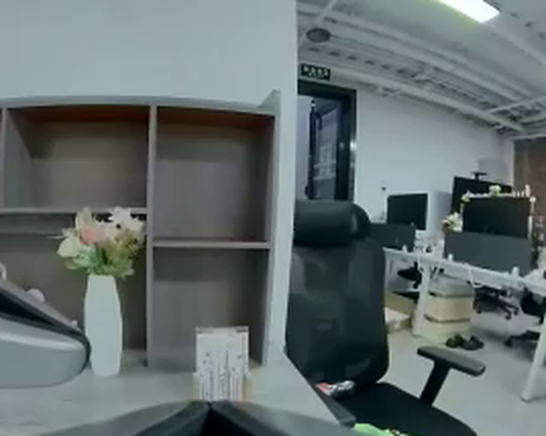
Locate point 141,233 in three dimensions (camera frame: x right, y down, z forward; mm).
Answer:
(-248, 26, 545)

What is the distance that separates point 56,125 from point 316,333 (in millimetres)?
1031

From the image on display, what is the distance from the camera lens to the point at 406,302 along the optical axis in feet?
10.536

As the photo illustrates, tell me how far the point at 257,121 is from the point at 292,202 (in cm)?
22.3

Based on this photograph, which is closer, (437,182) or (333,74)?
(333,74)

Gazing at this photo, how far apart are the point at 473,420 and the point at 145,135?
218.3 cm

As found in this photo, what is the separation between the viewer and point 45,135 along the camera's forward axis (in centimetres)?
58.5

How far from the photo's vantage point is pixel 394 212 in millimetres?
3490

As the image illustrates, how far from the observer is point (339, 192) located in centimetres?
395.3

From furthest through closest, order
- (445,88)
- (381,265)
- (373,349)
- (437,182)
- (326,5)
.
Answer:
1. (437,182)
2. (445,88)
3. (326,5)
4. (381,265)
5. (373,349)

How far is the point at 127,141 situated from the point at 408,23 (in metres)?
3.088

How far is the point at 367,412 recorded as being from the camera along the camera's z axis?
3.014 feet

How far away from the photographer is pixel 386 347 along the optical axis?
1119 mm

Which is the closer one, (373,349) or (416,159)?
(373,349)

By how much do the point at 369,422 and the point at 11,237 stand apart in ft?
3.809

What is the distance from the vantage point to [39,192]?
586mm

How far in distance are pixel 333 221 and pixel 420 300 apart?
220.3 cm

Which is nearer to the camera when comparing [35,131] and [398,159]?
[35,131]

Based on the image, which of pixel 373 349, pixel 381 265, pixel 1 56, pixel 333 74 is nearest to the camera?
pixel 1 56

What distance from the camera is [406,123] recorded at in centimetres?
421.5

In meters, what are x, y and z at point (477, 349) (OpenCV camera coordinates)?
(1.947, 1.146, 2.523)

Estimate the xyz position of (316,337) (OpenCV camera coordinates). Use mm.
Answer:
(167, 423, 1062)

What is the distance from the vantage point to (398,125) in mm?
4177
